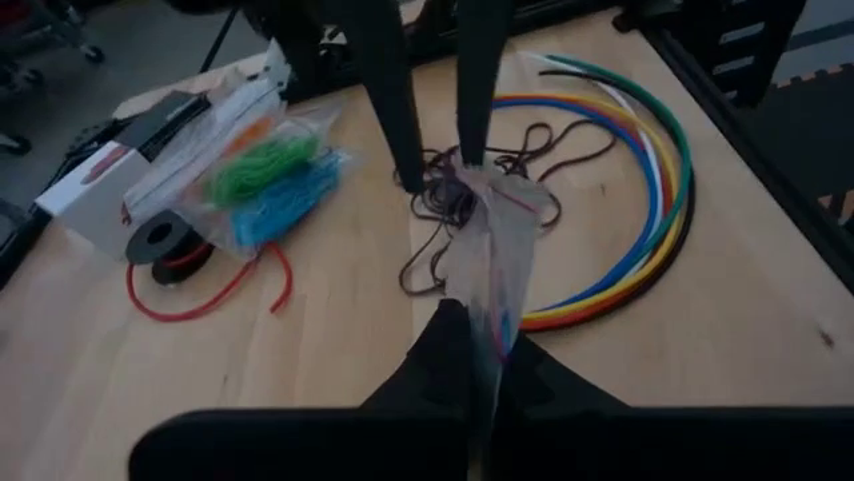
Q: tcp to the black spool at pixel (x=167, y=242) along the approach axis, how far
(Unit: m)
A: ~0.260 m
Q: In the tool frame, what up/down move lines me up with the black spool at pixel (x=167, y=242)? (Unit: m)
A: down by 0.073 m
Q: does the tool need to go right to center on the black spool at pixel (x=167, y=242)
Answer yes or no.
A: no
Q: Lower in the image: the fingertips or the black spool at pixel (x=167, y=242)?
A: the fingertips
